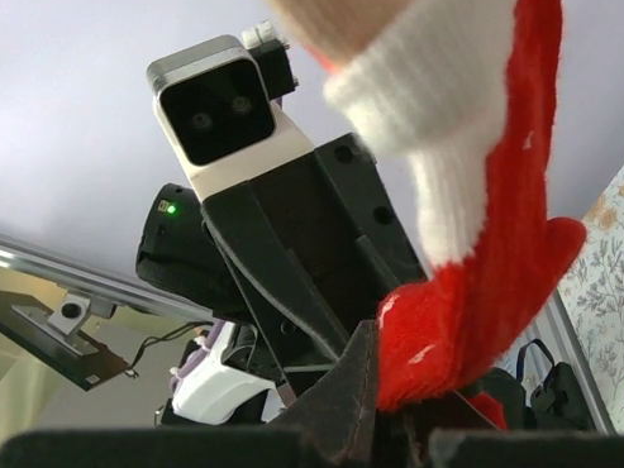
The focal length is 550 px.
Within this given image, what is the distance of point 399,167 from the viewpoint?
70.8 centimetres

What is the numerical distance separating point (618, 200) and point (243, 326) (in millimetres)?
462

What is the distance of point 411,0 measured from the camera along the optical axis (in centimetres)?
7.9

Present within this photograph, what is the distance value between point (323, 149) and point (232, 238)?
52 millimetres

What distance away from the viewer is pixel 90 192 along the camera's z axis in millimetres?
774

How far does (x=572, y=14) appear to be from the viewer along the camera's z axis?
57.6cm

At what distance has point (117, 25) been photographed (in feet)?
2.141

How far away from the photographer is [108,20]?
0.650 m

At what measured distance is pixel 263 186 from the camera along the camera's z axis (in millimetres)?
229

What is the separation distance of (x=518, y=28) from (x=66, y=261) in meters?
0.848

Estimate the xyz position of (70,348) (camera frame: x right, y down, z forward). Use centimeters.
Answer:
(-32.7, 15.8, 79.2)

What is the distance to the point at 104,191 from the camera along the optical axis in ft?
2.533

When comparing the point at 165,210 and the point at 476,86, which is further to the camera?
the point at 165,210

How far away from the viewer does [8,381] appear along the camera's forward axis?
3110 millimetres

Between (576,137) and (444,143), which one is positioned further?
(576,137)

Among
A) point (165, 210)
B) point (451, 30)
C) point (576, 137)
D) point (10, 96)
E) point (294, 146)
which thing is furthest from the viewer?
point (10, 96)

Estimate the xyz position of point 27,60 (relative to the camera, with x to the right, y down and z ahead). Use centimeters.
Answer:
(-32.1, -19.8, 68.5)

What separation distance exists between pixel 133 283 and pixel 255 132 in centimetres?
66.2

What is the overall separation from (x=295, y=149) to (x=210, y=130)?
35mm

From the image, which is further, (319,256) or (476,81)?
(319,256)

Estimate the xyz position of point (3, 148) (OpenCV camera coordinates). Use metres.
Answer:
(-0.384, -0.106, 0.752)

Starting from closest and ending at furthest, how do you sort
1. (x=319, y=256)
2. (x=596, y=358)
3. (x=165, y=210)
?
1. (x=319, y=256)
2. (x=165, y=210)
3. (x=596, y=358)

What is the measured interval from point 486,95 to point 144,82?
0.659 metres
